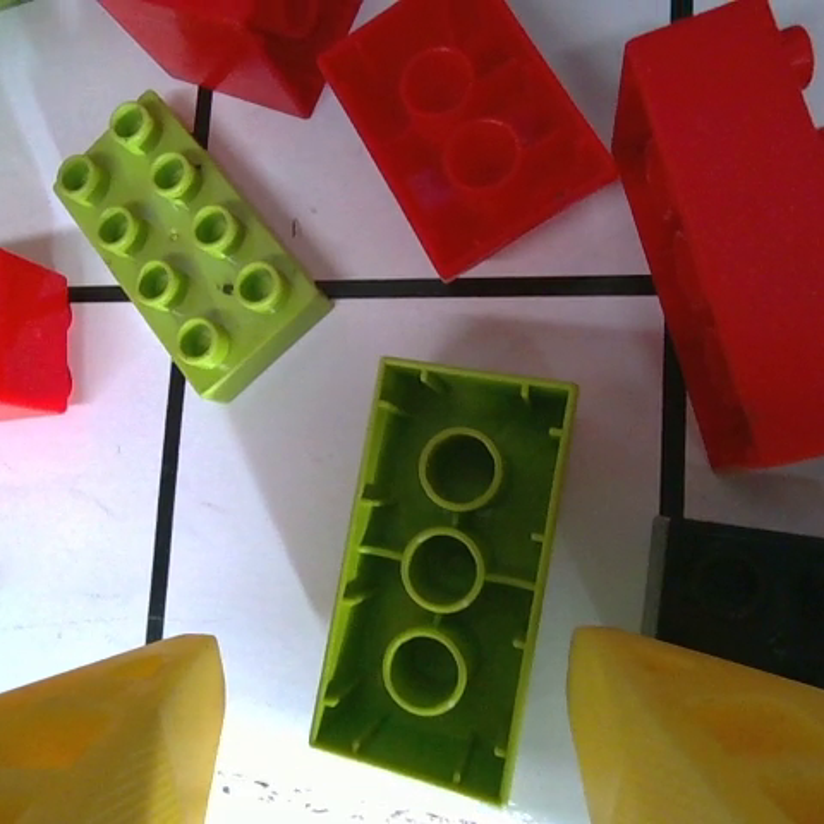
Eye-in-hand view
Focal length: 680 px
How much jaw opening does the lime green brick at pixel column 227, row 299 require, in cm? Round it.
3 cm.
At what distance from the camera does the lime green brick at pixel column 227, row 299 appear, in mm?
134 mm.
